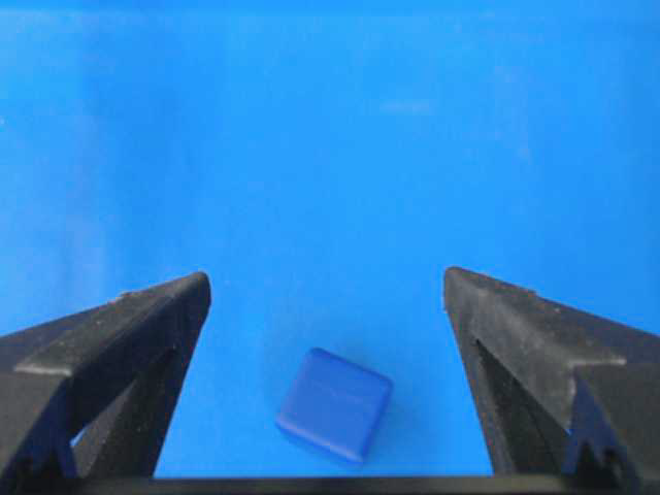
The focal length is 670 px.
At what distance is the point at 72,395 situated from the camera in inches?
3.59

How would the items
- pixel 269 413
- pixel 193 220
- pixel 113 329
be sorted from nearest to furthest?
pixel 113 329 → pixel 269 413 → pixel 193 220

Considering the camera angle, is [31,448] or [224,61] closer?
[31,448]

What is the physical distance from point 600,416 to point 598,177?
300 mm

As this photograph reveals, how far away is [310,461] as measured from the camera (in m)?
0.302

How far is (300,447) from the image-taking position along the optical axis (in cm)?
29.5

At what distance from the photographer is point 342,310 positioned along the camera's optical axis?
0.330 m

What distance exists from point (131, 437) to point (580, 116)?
1.053 ft

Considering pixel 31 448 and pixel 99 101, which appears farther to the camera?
pixel 99 101

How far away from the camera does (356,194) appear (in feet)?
1.158

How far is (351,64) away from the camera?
382 millimetres

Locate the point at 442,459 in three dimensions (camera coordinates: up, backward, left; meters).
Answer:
(-0.092, -0.303, -0.053)

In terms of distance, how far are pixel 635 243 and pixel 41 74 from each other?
1.111ft

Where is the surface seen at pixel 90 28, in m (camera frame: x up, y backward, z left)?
(0.135, -0.396, 0.139)

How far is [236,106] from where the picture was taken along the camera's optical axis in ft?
1.227

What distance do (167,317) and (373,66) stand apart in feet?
0.923

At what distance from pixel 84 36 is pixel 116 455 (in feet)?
1.111

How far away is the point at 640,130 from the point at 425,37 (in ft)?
0.426

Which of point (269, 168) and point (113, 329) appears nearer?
point (113, 329)

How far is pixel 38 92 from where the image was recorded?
1.248ft

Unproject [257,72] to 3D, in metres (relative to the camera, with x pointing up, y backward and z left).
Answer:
(0.105, -0.382, 0.039)

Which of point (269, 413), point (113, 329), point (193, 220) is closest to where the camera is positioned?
point (113, 329)

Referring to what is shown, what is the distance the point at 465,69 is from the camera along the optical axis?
37.9 centimetres
